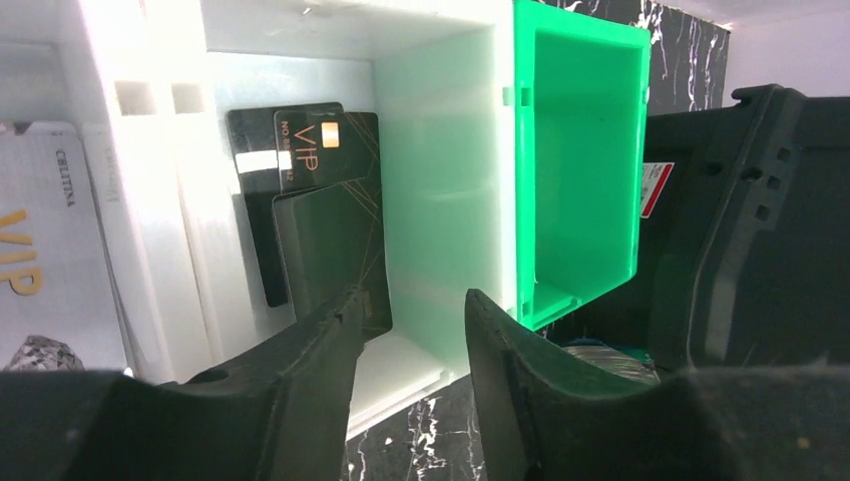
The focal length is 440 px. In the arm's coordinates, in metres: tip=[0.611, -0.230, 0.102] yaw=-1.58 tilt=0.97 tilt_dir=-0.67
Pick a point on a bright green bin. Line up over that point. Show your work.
Bright green bin: pixel (581, 150)
Spot straight below the gripper: (310, 263)
Gap right in the image ≈ 0.163 m
Gap up in the image ≈ 0.056 m
Image right, in the arm's axes = (cos(yaw), sin(yaw)) = (cos(-1.58), sin(-1.58)) = (-0.009, -1.000)
Image up, in the arm's axes = (-sin(yaw), cos(yaw)) = (1.000, -0.009)
Move = gap right * image right + gap up * image up = 0.163 * (-0.009, -1.000) + 0.056 * (1.000, -0.009) = (0.055, -0.164) m
New position = tip + move = (0.611, -0.230) + (0.055, -0.164) = (0.666, -0.394) m
Distance to move = sqrt(0.055^2 + (-0.164)^2) = 0.173 m
Lined up already (within 0.02 m)? 0.173 >= 0.02, so no
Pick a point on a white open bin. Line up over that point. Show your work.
White open bin: pixel (441, 180)
Spot straight below the gripper: (310, 263)
Gap right in the image ≈ 0.044 m
Gap up in the image ≈ 0.038 m
Image right, in the arm's axes = (cos(yaw), sin(yaw)) = (cos(-1.58), sin(-1.58)) = (-0.009, -1.000)
Image up, in the arm's axes = (-sin(yaw), cos(yaw)) = (1.000, -0.009)
Move = gap right * image right + gap up * image up = 0.044 * (-0.009, -1.000) + 0.038 * (1.000, -0.009) = (0.038, -0.044) m
New position = tip + move = (0.611, -0.230) + (0.038, -0.044) = (0.649, -0.274) m
Distance to move = sqrt(0.038^2 + (-0.044)^2) = 0.058 m
Lined up already (within 0.02 m)? 0.058 >= 0.02, so no
